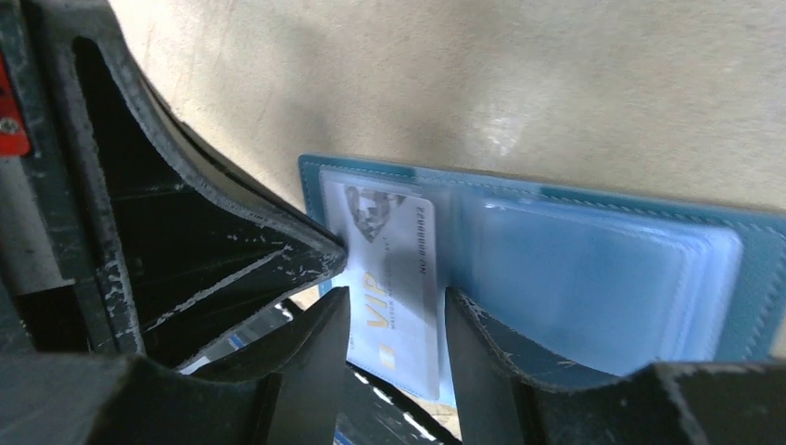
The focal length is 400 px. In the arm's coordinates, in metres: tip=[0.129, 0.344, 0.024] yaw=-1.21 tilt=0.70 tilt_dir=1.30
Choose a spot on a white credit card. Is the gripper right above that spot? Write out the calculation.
White credit card: at (380, 220)
Where the gripper would land: (405, 291)
Error right in the picture ≈ -0.011 m
Error up in the picture ≈ 0.027 m
Picture right, in the arm's axes = (cos(yaw), sin(yaw)) = (cos(-1.21), sin(-1.21)) = (0.353, -0.936)
Picture up, in the arm's axes = (-sin(yaw), cos(yaw)) = (0.936, 0.353)
Move = error right * picture right + error up * picture up = -0.011 * (0.353, -0.936) + 0.027 * (0.936, 0.353) = (0.021, 0.020) m
New position = tip + move = (0.129, 0.344) + (0.021, 0.020) = (0.150, 0.364) m
Distance to move = sqrt(0.021^2 + 0.020^2) = 0.029 m
Lined up (within 0.02 m)? 0.029 >= 0.02, so no
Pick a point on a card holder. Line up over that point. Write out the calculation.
Card holder: at (711, 247)
Where the gripper would land: (405, 291)
Error right in the picture ≈ 0.086 m
Error up in the picture ≈ 0.041 m
Picture right, in the arm's axes = (cos(yaw), sin(yaw)) = (cos(-1.21), sin(-1.21)) = (0.353, -0.936)
Picture up, in the arm's axes = (-sin(yaw), cos(yaw)) = (0.936, 0.353)
Move = error right * picture right + error up * picture up = 0.086 * (0.353, -0.936) + 0.041 * (0.936, 0.353) = (0.069, -0.066) m
New position = tip + move = (0.129, 0.344) + (0.069, -0.066) = (0.198, 0.278) m
Distance to move = sqrt(0.069^2 + (-0.066)^2) = 0.095 m
Already lined up (within 0.02 m)? 0.095 >= 0.02, so no
